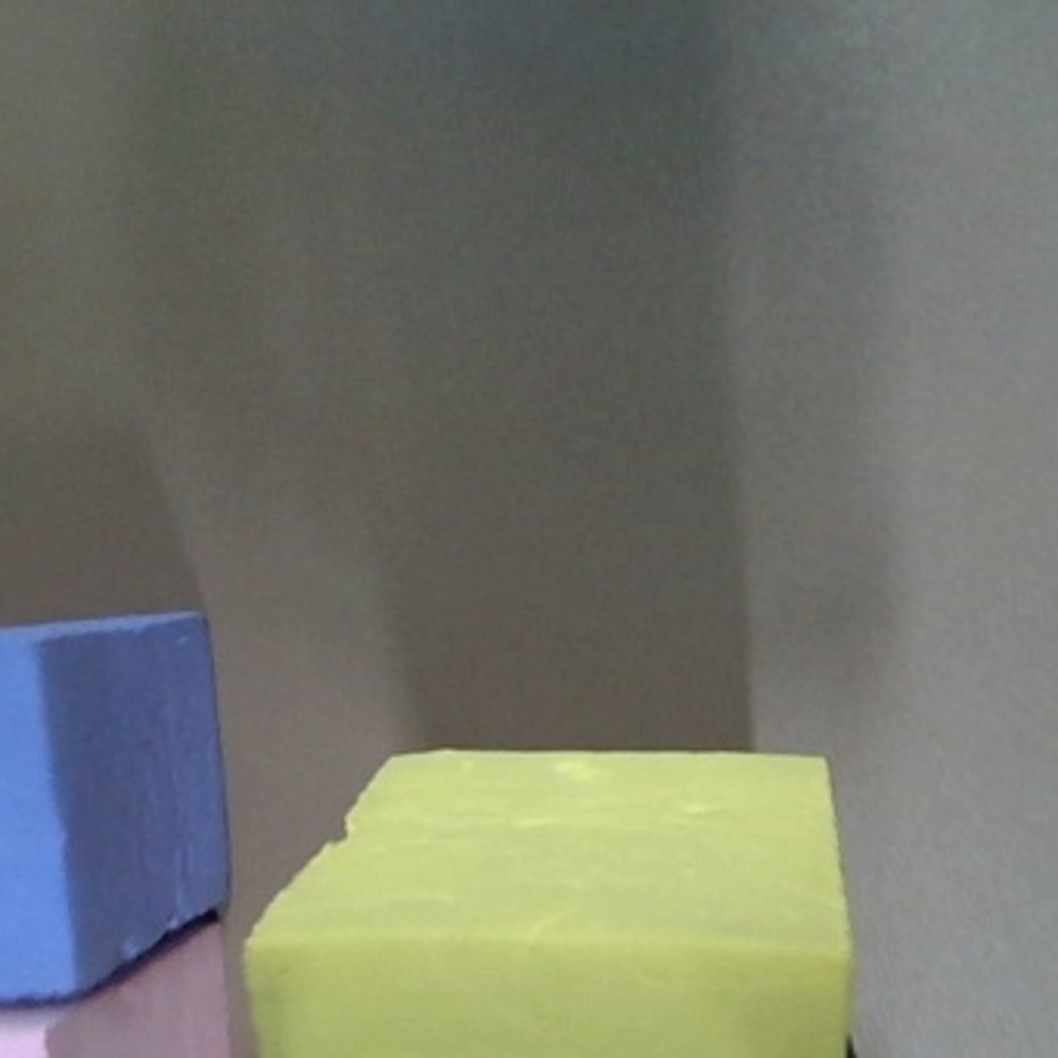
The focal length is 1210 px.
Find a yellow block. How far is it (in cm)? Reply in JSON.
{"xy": [550, 1000], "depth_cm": 11.7}
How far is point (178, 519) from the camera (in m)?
0.250
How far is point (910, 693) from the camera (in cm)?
23.7
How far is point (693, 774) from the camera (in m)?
0.162
